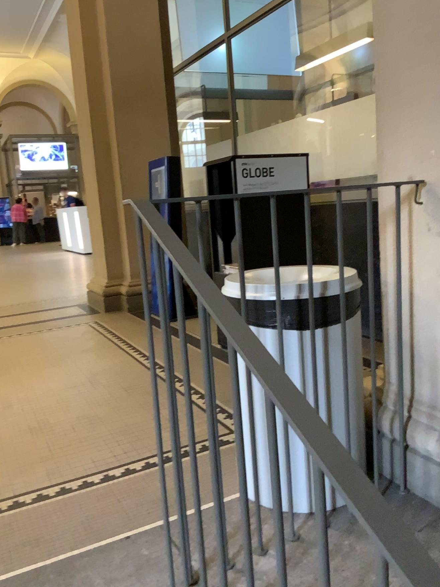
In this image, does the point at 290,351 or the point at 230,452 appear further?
the point at 230,452

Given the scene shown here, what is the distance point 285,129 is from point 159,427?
11.8ft

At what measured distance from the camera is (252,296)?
1649 millimetres

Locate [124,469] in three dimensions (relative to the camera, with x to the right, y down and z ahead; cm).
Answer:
(-36, 67, 206)

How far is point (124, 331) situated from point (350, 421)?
307cm

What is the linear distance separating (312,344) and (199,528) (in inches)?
24.1

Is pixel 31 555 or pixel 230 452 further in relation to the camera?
pixel 230 452

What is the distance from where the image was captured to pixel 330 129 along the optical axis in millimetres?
3797

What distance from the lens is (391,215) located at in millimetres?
1771

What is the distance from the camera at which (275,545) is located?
109 cm

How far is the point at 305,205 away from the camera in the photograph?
2.31 metres

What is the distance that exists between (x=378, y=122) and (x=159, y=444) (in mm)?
1245

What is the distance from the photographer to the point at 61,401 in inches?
113

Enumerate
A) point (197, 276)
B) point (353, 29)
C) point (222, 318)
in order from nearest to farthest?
point (222, 318) < point (197, 276) < point (353, 29)

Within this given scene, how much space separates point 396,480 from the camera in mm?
1817

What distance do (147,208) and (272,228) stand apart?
6.09ft

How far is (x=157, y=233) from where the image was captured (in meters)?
1.07

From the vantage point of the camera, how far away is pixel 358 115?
3638mm

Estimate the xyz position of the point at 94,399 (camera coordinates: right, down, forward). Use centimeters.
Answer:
(-67, 56, 288)

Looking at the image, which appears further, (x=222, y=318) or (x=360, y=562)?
(x=360, y=562)

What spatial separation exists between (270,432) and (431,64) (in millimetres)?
1161

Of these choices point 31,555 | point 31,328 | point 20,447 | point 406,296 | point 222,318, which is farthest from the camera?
point 31,328

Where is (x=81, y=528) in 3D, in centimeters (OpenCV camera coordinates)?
(-43, 73, 171)
